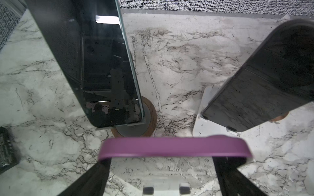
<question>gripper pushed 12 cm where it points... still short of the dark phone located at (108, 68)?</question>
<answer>no</answer>
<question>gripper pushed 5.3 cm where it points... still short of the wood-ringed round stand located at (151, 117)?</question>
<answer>yes</answer>
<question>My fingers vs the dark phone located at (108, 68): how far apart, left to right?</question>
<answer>Best guess: 2.1 in left.</answer>
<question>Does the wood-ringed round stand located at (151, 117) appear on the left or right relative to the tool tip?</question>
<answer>Confirmed: left.</answer>
